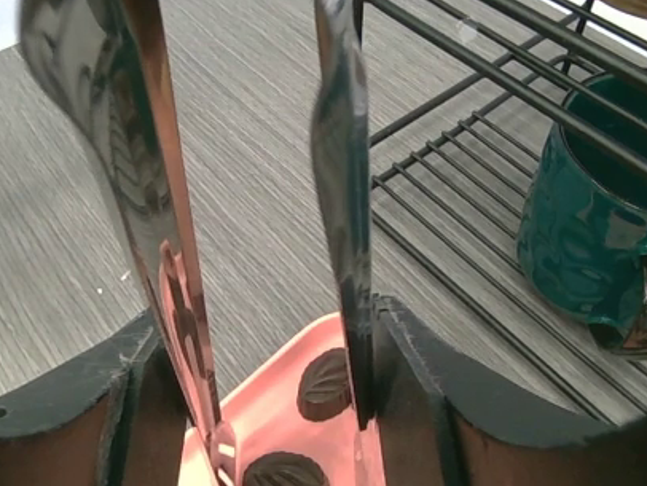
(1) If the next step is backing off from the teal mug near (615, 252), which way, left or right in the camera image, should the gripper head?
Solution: left
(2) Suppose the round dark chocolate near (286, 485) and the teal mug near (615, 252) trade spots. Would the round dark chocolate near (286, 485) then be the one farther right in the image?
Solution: yes
